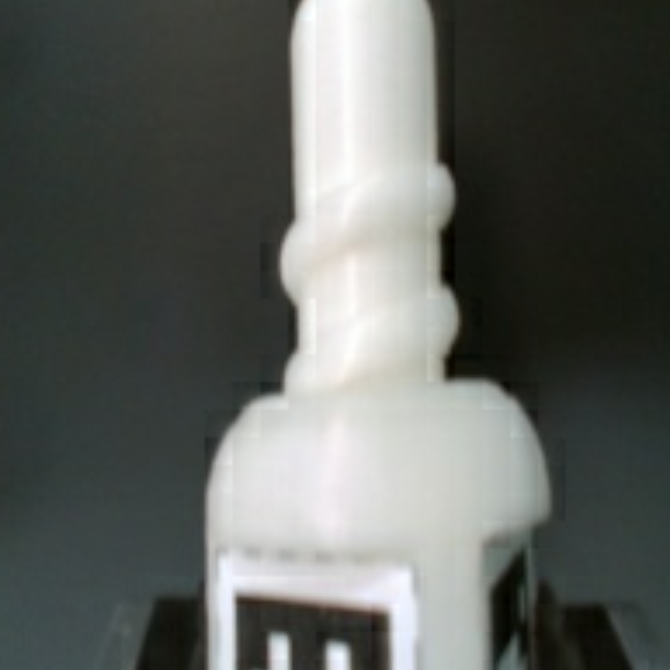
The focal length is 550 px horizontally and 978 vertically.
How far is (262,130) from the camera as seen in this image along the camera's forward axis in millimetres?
127

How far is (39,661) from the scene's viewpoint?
0.15 m

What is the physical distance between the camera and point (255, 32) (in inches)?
4.91

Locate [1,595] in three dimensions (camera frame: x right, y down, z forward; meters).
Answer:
(-0.089, 0.039, 0.150)

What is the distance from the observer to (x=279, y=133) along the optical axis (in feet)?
0.42

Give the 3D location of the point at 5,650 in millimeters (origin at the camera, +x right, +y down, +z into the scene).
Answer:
(-90, 48, 151)

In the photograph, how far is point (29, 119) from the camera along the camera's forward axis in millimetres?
134

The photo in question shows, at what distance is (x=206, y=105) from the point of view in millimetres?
128

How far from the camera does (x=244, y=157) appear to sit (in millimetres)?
129

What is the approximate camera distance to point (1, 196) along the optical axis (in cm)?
13.7

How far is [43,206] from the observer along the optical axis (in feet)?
0.45
